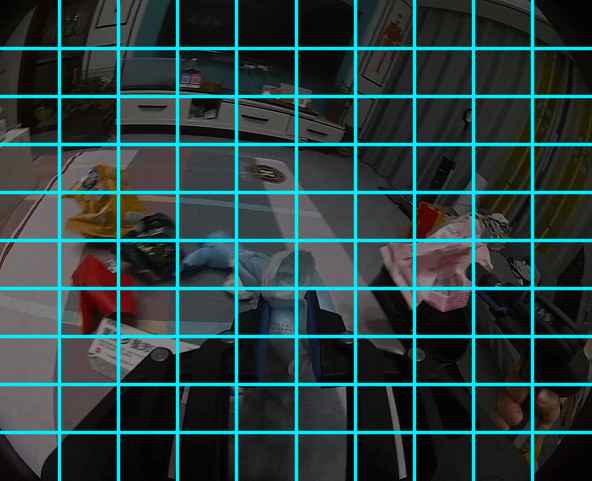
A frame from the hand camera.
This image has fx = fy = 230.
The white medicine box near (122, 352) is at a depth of 12.9 centimetres.
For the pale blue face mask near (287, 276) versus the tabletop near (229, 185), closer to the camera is the pale blue face mask.
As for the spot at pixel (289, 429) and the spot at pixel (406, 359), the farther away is the spot at pixel (289, 429).
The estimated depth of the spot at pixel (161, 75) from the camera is 118.6 centimetres.
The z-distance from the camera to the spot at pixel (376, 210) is 160.0 centimetres.
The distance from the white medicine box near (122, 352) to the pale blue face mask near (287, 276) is 15.3 centimetres.
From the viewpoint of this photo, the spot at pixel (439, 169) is 146.0 centimetres away.
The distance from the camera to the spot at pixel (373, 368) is 5.9 centimetres.
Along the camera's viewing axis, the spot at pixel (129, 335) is 14.3 centimetres out.
